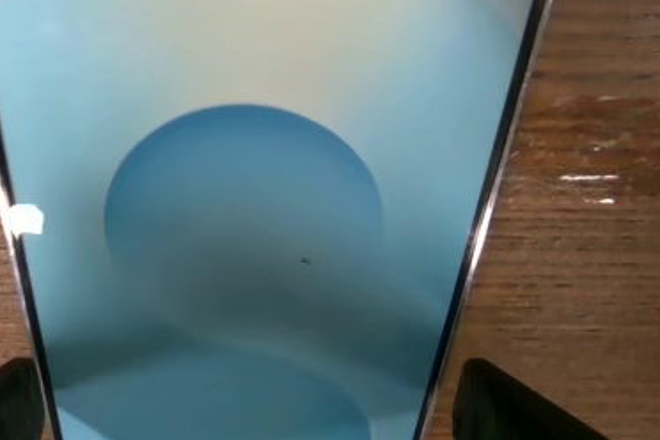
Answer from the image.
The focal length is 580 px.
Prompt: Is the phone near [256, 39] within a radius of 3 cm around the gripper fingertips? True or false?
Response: False.

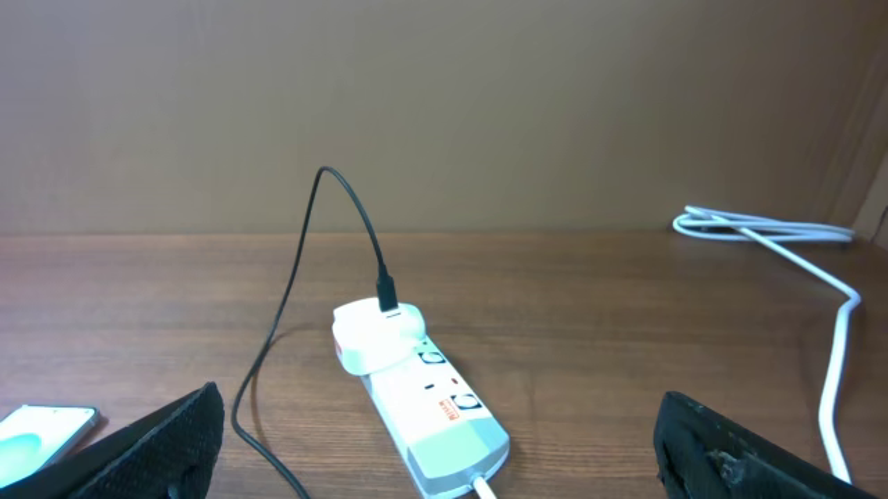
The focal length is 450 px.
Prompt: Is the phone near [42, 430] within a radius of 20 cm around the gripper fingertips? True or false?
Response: False.

